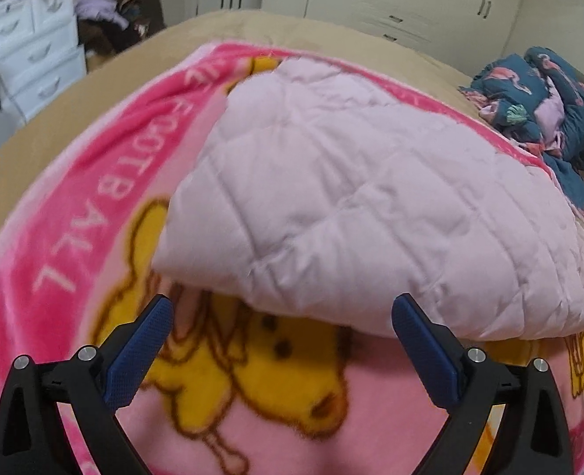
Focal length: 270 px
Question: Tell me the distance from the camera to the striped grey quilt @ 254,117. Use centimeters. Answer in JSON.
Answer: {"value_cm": null}

Question: distance camera the surface at 69,145
Use centimeters. Answer in JSON.
Answer: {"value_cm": 24.4}

Question: Give the pixel coordinates of a folded quilt. Answer in JSON.
Answer: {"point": [369, 216]}

Question: Length of the straight line joining the surface at 284,192 and the surface at 287,287, in centimeters? Answer in JSON.
Answer: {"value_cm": 5.2}

